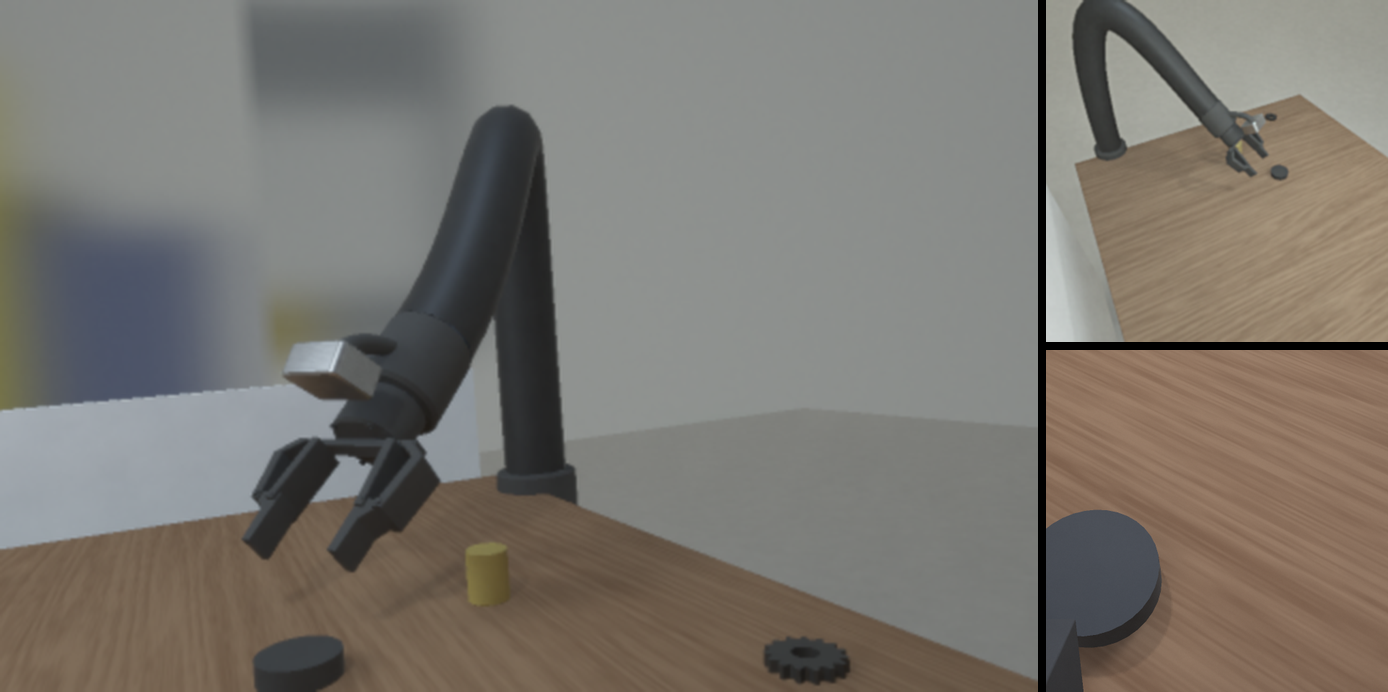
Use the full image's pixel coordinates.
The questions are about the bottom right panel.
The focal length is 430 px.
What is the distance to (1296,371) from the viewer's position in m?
0.220

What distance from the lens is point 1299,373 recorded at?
22.0 cm

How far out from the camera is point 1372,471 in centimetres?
18.8

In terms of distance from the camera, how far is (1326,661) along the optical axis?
0.145 meters

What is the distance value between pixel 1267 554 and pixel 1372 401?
0.100 m

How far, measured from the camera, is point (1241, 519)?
17.3 cm

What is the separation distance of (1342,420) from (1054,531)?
136 millimetres

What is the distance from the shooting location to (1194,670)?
0.465 ft

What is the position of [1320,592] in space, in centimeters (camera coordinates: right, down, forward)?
(3.7, 2.6, 15.8)

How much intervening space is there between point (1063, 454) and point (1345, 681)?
142mm

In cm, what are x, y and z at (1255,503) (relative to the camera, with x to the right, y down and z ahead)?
(1.6, -0.7, 17.7)

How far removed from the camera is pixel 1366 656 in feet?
0.482

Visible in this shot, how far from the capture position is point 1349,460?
19.1 cm

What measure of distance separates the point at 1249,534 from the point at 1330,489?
4.1 centimetres

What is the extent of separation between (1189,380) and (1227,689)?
0.146m

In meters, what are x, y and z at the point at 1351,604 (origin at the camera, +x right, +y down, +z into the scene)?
(0.048, 0.030, 0.156)

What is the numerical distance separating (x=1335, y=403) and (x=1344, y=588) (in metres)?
0.095

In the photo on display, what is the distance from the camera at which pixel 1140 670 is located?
14.1 cm
